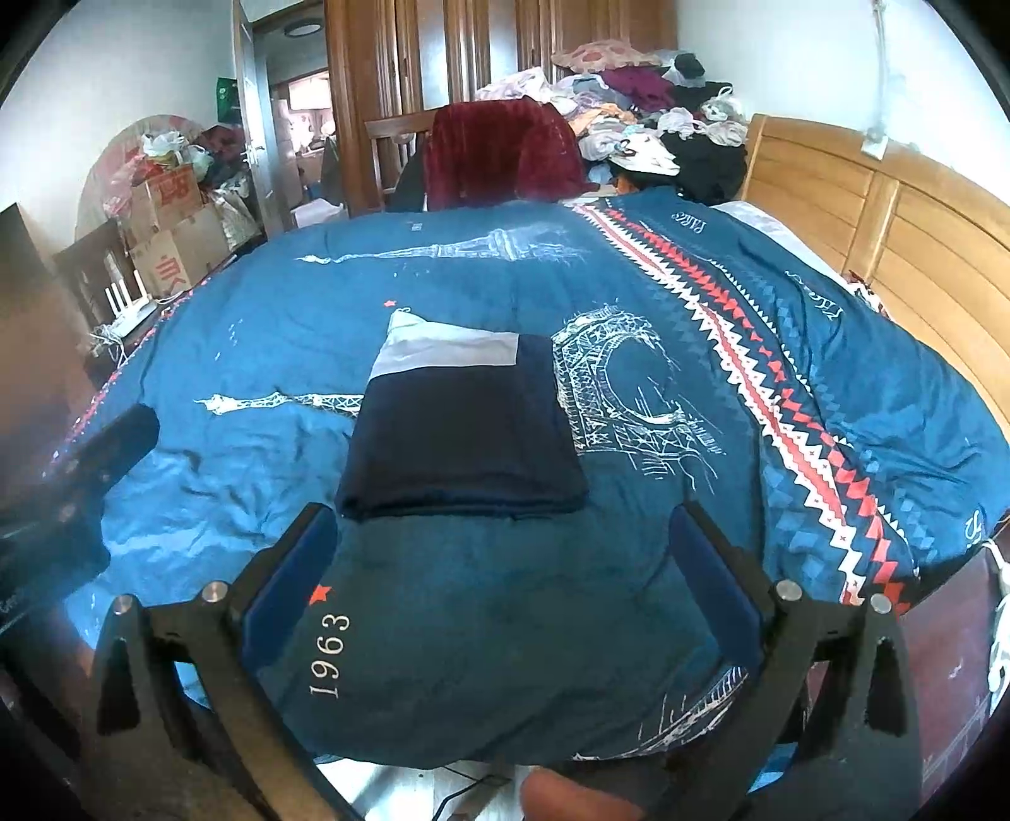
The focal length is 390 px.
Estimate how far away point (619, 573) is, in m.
0.323
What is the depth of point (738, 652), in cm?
6.1
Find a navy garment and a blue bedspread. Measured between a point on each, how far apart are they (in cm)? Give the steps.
Navy garment: at (475, 440), depth ≈ 43.0 cm
Blue bedspread: at (720, 374), depth ≈ 51.1 cm
Offset in the image plane ≈ 36.6 cm
Depth offset = 51.1 − 43.0 = 8.1 cm
Distance = √(offset in the image plane² + depth offset²) = √(36.6² + 8.1²) = 37.5 cm
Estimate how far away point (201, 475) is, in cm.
40.4
